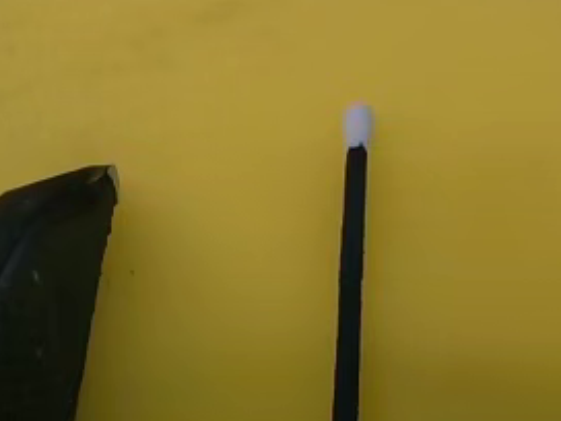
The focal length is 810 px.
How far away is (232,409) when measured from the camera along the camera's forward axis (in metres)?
0.093

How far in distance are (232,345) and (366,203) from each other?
24 mm

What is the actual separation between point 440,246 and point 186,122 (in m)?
0.038

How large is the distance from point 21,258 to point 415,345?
0.149 feet

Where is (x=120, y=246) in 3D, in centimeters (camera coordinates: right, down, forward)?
(-2.0, 0.4, 10.5)

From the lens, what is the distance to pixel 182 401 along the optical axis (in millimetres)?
94

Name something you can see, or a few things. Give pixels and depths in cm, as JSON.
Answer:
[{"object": "match", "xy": [347, 318], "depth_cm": 9.8}]

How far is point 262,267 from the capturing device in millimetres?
101

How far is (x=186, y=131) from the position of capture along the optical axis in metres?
0.111

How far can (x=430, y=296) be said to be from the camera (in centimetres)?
9.8

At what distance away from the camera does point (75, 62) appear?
116 mm

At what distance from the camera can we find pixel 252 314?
0.322ft

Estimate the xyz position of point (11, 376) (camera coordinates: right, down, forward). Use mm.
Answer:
(-23, 14, 74)

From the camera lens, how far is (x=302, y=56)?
115 millimetres
